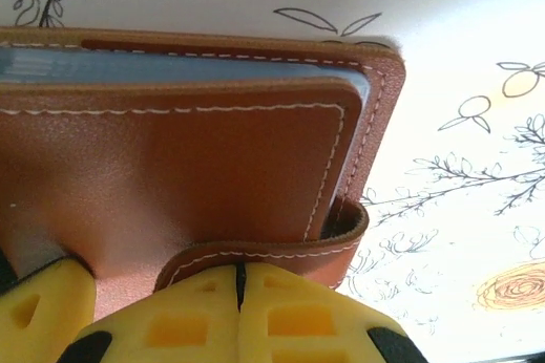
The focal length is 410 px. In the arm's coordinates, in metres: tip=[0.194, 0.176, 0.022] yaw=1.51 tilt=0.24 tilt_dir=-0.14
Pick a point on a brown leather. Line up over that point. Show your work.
Brown leather: pixel (141, 179)
Where the gripper would land: (237, 216)
Error right in the picture ~ -0.016 m
Error up in the picture ~ 0.035 m
Picture right, in the arm's axes = (cos(yaw), sin(yaw)) = (cos(1.51), sin(1.51)) = (0.061, 0.998)
Picture up, in the arm's axes = (-sin(yaw), cos(yaw)) = (-0.998, 0.061)
Move = error right * picture right + error up * picture up = -0.016 * (0.061, 0.998) + 0.035 * (-0.998, 0.061) = (-0.036, -0.014) m
Target = tip + move = (0.194, 0.176) + (-0.036, -0.014) = (0.158, 0.162) m
Length of the move = sqrt((-0.036)**2 + (-0.014)**2) = 0.039 m
Lined up already (within 0.02 m)? 0.039 >= 0.02, so no
